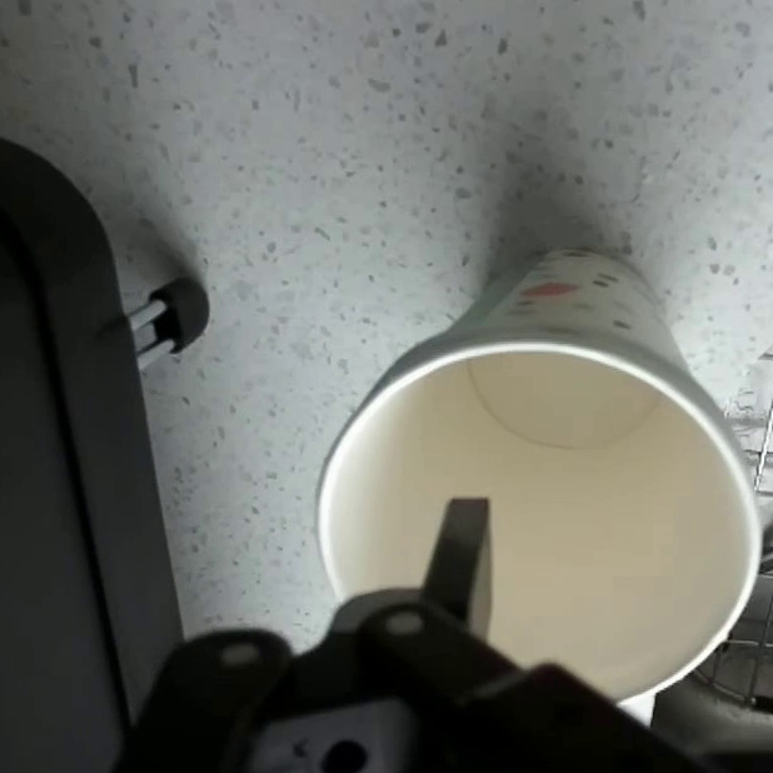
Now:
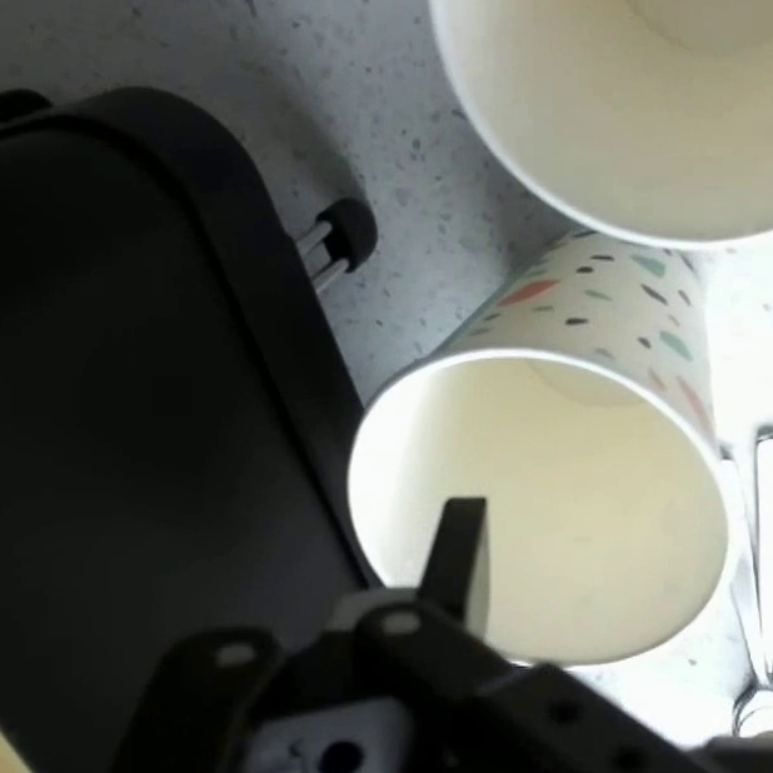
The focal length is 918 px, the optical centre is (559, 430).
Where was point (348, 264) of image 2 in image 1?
[173, 345]
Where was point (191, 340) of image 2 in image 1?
[4, 416]
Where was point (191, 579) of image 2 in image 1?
out of view
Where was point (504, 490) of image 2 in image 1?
[289, 608]
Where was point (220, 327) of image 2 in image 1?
[36, 403]
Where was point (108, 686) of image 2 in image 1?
out of view
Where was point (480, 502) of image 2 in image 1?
on the gripper
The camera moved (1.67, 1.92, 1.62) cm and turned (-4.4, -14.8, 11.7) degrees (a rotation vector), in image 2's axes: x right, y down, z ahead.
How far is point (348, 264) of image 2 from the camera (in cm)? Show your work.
Same point in image 1: (173, 345)
Lens distortion: small
Corrected for the turn = (173, 345) rotated by (4.4, 14.8, -11.7) degrees = (412, 334)
Shift in y = 334 - 264 = 70 px
Pixels from centre = 334 - 430 = -96 px
Depth = (focal length * move down - pixels from centre * move ahead) / shift = (918 * 1.92 - (-96) * 1.62) / 70 = (1762.56 - (-155.52)) / 70 = 1918.08 / 70 = 27.4 cm
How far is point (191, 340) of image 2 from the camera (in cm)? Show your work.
Same point in image 1: (4, 416)
Lens distortion: small
Corrected for the turn = (4, 416) rotated by (4.4, 14.8, -11.7) degrees = (289, 429)
Shift in x = 289 - 191 = 98 px
Pixels from centre = 289 - 559 = -270 px
Depth = (focal length * move right - pixels from centre * move ahead) / shift = (918 * 1.67 - (-270) * 1.62) / 98 = (1533.06 - (-437.4)) / 98 = 1970.46 / 98 = 20.1 cm
